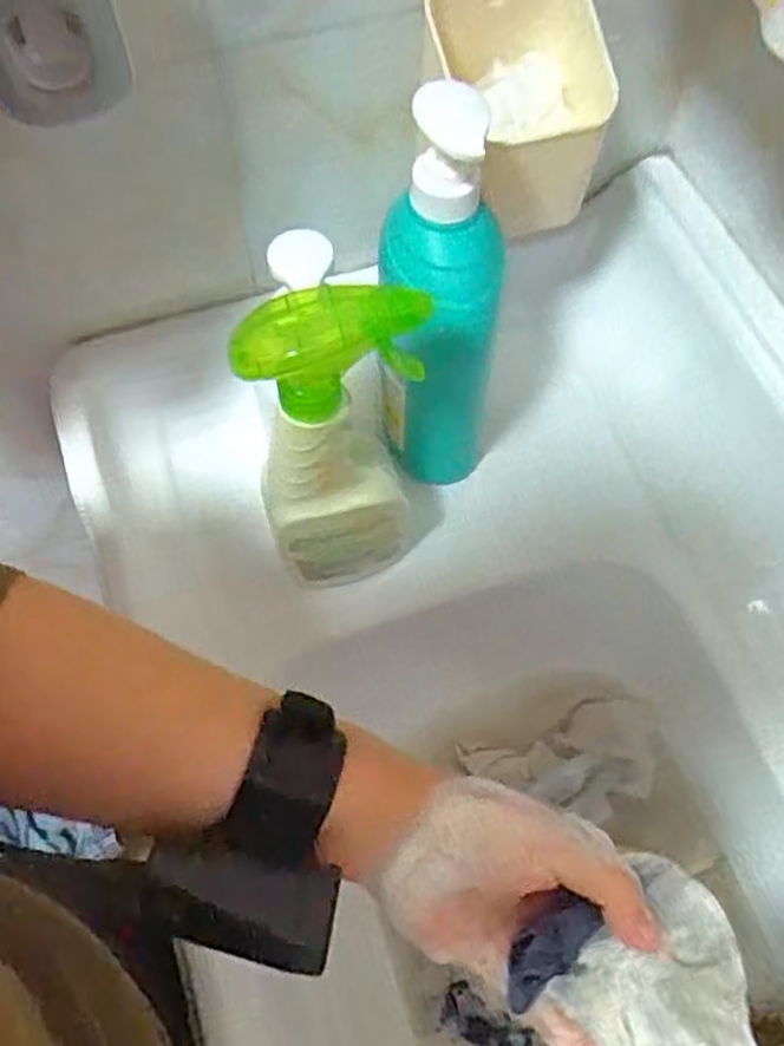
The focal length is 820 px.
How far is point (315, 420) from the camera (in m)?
0.429
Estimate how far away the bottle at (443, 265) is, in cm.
50.1
